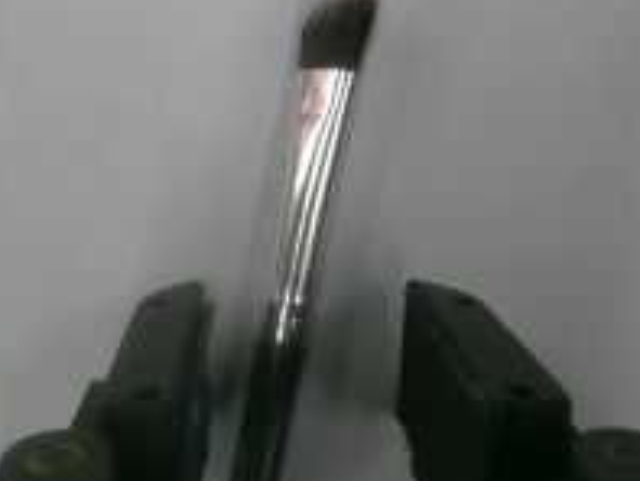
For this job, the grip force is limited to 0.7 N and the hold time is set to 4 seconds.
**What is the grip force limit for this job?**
0.7 N

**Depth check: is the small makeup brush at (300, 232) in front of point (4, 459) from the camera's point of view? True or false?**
False.

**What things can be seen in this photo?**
A brush, two gripper fingers, a grey surface

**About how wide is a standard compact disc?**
A standard compact disc is about 12 centimetres across.

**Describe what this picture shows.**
A slim brush with dark bristles, a shiny metal ferrule and a dark handle lies on a plain grey surface between two dark gripper fingers.

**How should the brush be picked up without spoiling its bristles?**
Grip it gently by the handle

